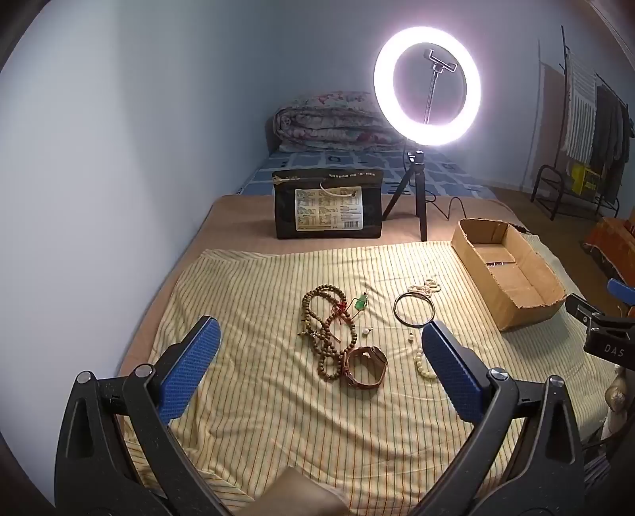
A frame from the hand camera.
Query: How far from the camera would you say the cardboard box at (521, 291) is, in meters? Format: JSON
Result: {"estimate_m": 0.360}
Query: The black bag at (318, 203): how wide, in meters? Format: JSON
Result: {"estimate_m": 0.148}
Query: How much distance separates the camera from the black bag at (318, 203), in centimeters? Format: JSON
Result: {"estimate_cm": 52.3}
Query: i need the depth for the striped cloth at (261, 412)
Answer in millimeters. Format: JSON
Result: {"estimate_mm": 244}
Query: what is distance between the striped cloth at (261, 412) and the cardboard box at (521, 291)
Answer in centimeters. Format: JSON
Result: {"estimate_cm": 50.4}
